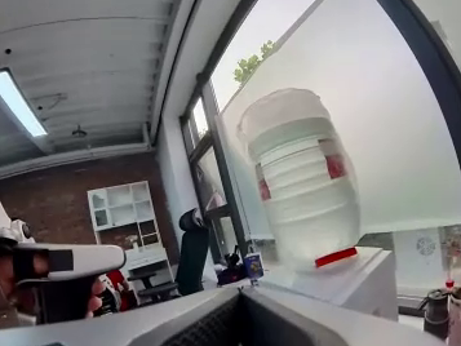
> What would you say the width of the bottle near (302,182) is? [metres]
Maybe 0.237 m.
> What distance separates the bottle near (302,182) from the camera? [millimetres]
Estimated at 430 mm.
